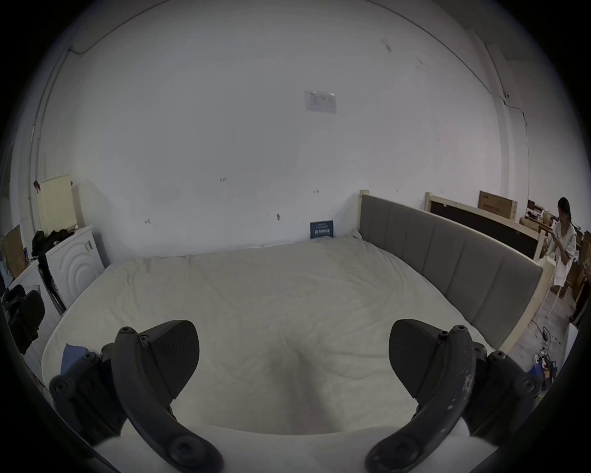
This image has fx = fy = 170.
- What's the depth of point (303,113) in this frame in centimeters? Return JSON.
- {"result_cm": 96.9}
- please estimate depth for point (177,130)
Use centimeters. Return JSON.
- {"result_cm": 82.8}
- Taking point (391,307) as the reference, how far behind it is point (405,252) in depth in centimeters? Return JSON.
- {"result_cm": 20.8}
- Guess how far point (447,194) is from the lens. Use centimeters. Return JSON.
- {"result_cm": 144.4}
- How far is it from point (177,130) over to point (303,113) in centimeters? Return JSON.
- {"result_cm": 84.6}
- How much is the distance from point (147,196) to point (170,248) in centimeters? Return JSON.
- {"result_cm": 42.2}
